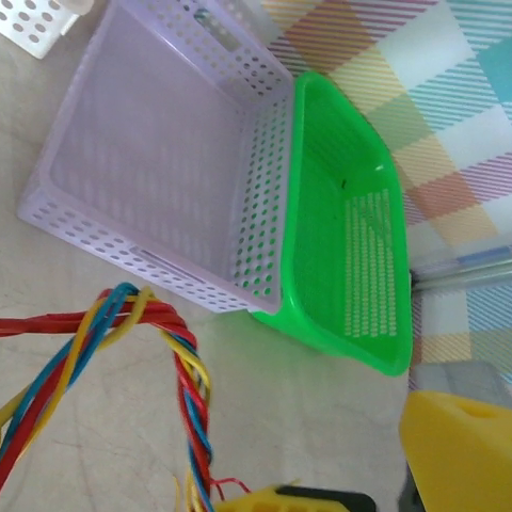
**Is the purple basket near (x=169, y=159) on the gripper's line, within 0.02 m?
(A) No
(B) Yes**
(A) No

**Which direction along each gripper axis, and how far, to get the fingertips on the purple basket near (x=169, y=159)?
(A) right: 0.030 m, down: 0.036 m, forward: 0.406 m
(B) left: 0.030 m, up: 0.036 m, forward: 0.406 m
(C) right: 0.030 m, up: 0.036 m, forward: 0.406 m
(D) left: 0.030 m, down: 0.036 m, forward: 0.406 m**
(D) left: 0.030 m, down: 0.036 m, forward: 0.406 m

